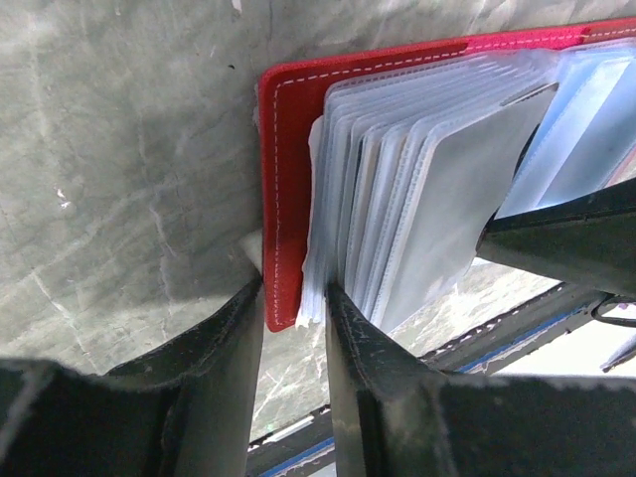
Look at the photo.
Looking at this photo, is the surface at [165, 260] farther from the camera than the surface at [462, 242]? Yes or no?
Answer: No.
Report the depth value at the surface at [291, 267].
Answer: 145 millimetres.
The surface at [291, 267] is how far from the surface at [33, 249]?
Answer: 74 millimetres.
I want to know how far the surface at [528, 138] is from the camera.
Answer: 132 millimetres.
Camera distance of the surface at [448, 161]?
Answer: 107 millimetres.
From this vantage point, how far off is the surface at [33, 249]?
Answer: 101 millimetres.
